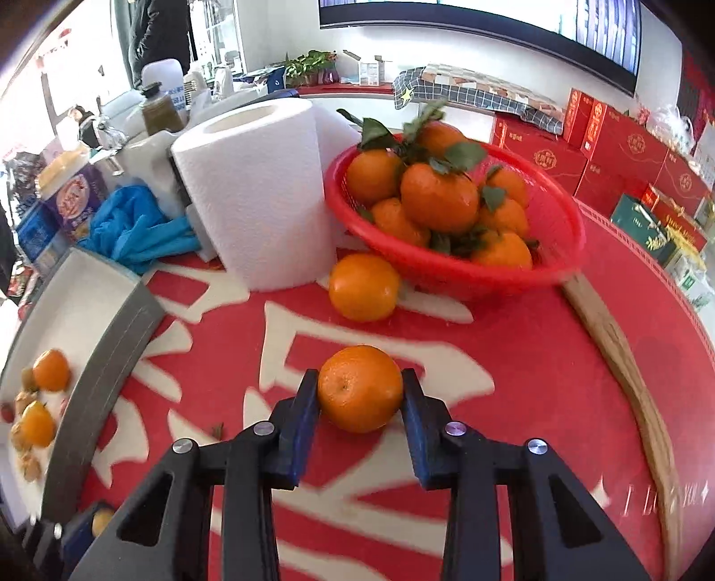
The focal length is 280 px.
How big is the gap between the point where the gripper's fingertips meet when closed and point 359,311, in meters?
0.034

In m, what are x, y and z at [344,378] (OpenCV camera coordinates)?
(-0.006, 0.027, 0.099)

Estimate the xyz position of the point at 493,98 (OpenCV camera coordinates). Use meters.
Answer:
(0.620, -0.963, 0.905)

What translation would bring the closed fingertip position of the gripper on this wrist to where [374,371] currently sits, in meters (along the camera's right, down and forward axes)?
(0.004, -0.012, -0.029)

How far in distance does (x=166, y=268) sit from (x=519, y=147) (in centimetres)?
125.6

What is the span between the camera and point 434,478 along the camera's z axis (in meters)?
0.062

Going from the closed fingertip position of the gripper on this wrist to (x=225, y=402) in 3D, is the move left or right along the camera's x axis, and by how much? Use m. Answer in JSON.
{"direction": "left", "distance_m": 0.070}

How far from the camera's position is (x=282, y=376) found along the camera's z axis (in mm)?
132

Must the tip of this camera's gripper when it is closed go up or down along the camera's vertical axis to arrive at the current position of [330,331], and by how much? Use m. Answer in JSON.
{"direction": "up", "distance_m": 0.023}

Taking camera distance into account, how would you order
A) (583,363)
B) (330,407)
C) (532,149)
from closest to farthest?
(330,407), (583,363), (532,149)

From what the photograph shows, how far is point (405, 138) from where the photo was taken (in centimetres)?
13.7

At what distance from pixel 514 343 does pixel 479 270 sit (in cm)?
6.3

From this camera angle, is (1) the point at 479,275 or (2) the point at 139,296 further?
(2) the point at 139,296

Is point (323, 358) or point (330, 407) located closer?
point (330, 407)

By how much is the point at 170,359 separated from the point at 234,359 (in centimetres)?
4.7

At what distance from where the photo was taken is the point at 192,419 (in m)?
0.117

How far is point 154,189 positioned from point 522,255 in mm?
269

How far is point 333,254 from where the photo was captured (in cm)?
16.4

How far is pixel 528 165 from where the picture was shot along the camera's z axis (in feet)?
0.552

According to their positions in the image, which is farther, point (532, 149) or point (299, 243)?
point (532, 149)

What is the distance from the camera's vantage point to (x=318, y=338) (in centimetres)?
14.5

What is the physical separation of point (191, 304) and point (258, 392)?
0.085 metres

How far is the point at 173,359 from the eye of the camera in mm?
137

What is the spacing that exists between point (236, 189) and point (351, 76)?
5.727 feet

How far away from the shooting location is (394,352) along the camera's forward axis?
0.138 metres

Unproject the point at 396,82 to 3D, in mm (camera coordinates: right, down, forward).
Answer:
(187, -1149, 1065)

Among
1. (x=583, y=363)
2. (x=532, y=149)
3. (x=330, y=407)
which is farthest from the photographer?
(x=532, y=149)
